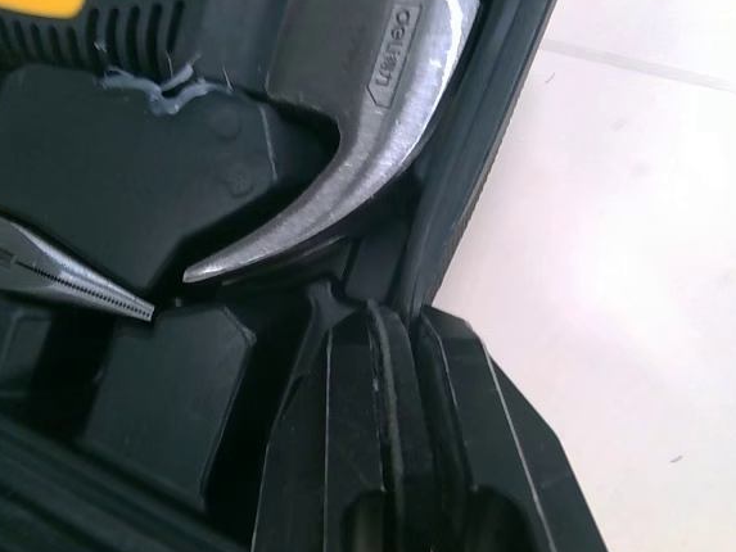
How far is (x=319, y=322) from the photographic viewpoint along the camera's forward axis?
0.11m

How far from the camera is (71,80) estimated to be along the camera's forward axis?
0.392ft

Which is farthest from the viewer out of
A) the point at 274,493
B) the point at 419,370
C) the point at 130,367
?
the point at 130,367

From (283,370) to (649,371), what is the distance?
0.08 m

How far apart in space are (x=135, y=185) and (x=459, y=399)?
0.281ft

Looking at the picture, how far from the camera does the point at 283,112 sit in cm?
10.6

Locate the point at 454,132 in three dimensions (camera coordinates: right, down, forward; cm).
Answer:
(1.5, -2.6, 9.3)

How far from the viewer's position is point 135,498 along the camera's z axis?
0.310 ft

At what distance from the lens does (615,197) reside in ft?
0.44

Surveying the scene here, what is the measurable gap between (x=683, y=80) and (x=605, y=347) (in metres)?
0.08

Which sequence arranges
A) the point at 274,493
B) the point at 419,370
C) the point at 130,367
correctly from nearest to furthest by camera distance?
1. the point at 274,493
2. the point at 419,370
3. the point at 130,367

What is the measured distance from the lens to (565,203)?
0.14m

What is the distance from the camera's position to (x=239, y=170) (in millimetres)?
104

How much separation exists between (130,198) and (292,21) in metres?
0.05

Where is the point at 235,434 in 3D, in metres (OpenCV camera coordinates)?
(-0.025, 0.030, 0.096)

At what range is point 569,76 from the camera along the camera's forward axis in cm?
15.0

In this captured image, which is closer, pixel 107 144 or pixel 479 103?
pixel 479 103

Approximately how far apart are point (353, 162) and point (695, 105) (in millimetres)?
107

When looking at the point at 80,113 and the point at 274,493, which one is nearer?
the point at 274,493

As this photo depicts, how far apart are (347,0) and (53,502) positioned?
11.3 centimetres

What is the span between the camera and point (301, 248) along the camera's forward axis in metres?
0.10

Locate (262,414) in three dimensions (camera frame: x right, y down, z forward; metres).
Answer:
(-0.021, 0.027, 0.100)

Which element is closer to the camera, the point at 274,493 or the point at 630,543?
the point at 274,493
